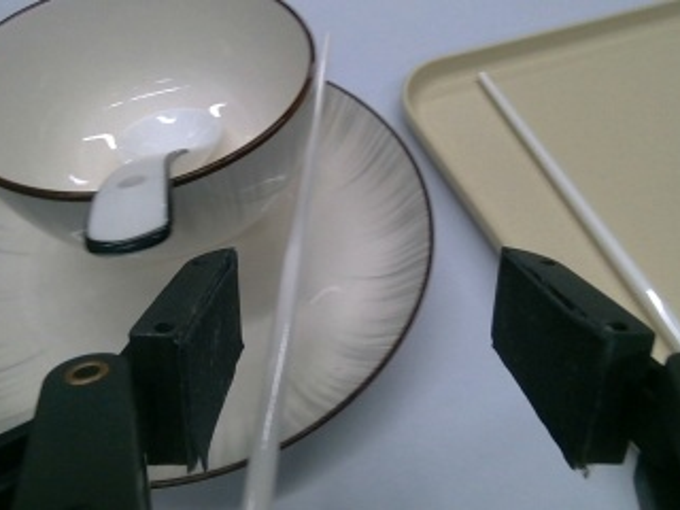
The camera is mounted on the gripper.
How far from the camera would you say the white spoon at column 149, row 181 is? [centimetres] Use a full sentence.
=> The white spoon at column 149, row 181 sits 10.1 centimetres from the camera.
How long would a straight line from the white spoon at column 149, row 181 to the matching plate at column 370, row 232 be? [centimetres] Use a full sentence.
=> The estimated distance from the matching plate at column 370, row 232 to the white spoon at column 149, row 181 is 10.1 centimetres.
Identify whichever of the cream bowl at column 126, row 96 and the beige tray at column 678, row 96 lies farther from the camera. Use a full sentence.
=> Comparing how far the cream bowl at column 126, row 96 and the beige tray at column 678, row 96 are from the camera, the farther is the beige tray.
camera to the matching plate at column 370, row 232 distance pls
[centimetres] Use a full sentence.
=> From where the picture was taken, the matching plate at column 370, row 232 is about 18.5 centimetres away.
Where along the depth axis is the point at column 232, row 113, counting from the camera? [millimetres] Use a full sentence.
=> In camera coordinates, the point at column 232, row 113 has a depth of 192 millimetres.
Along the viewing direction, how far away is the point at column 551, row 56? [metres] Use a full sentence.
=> The point at column 551, row 56 sits 0.266 metres from the camera.
